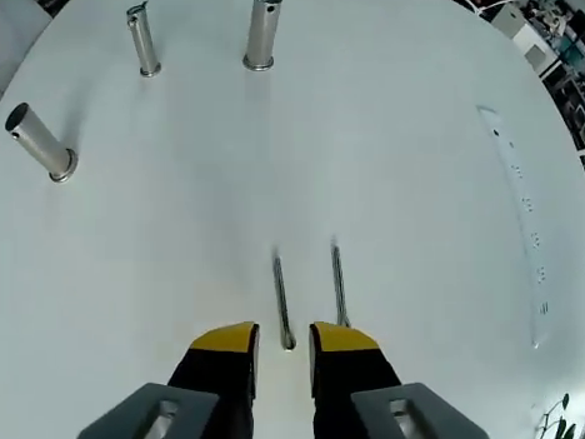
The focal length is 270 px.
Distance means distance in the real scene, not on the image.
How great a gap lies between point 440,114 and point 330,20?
0.522 feet

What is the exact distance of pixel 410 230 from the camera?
0.175 m

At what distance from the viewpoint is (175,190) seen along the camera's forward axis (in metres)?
0.148

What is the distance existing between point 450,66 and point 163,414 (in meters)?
0.418

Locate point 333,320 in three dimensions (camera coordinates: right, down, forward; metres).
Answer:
(0.024, 0.059, 0.147)

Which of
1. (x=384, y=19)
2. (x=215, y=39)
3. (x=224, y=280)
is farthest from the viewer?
(x=384, y=19)

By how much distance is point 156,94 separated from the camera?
165 mm

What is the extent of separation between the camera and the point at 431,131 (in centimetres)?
21.2

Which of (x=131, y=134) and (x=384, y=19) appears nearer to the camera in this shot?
(x=131, y=134)

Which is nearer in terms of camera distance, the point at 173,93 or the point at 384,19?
the point at 173,93

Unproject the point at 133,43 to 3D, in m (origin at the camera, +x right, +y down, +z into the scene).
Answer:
(-0.149, -0.168, 0.177)

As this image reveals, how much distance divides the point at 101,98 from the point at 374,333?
26.3 centimetres

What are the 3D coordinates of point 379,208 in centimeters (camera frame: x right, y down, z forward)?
(5.9, -0.7, 17.4)

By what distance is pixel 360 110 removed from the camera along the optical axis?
19.8 cm

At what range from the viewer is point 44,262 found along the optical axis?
0.114 metres

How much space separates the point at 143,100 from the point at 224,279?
0.474 feet

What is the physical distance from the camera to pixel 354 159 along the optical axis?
0.595 feet

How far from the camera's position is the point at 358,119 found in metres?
0.194

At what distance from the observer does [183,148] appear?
0.157 meters

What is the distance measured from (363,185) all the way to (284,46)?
147mm

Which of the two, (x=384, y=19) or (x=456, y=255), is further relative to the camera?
(x=384, y=19)

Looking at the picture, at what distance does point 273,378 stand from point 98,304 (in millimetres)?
110

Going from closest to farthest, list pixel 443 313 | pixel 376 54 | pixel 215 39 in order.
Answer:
pixel 443 313, pixel 215 39, pixel 376 54
